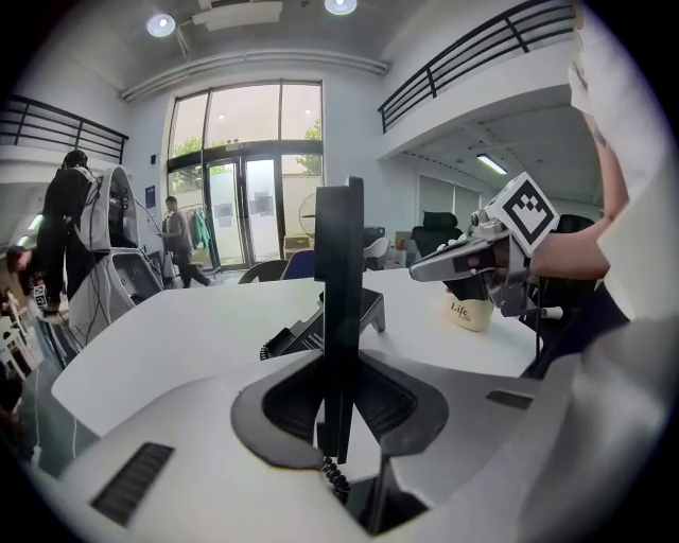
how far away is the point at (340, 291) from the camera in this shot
Approx. 8cm
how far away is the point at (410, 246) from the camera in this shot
Approx. 341cm
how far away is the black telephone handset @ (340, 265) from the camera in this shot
Approx. 8cm
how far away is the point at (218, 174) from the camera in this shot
Approx. 256cm
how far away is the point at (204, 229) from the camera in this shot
Approx. 248cm
